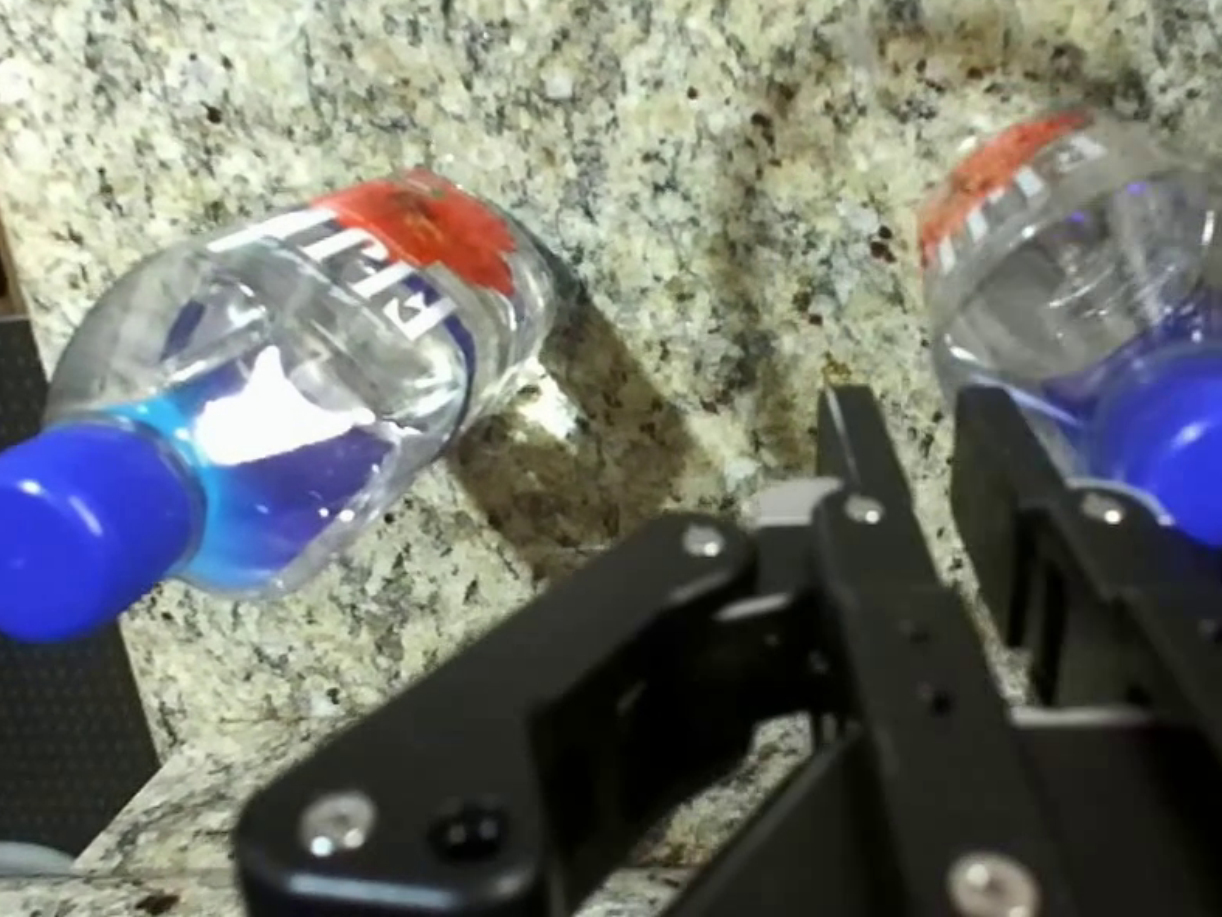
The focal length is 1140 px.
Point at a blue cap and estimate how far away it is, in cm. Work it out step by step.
Pixel: (67, 519)
Opposite edges: (25, 442), (112, 617)
Size in pixels = sqrt((112 - 25)^2 + (617 - 442)^2) = 195 px
True size: about 2.9 cm
Depth = focal length * true size / size in pixels = 1140 * 2.9 / 195 = 17.0 cm
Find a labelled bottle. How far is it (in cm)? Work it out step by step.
Pixel: (295, 352)
Opposite edges: (120, 280), (354, 537)
Size in pixels = sqrt((354 - 120)^2 + (537 - 280)^2) = 348 px
True size: about 6.4 cm
Depth = focal length * true size / size in pixels = 1140 * 6.4 / 348 = 21.0 cm
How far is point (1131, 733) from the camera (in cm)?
9.6
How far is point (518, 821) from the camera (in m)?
0.085
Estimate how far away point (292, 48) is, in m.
0.324
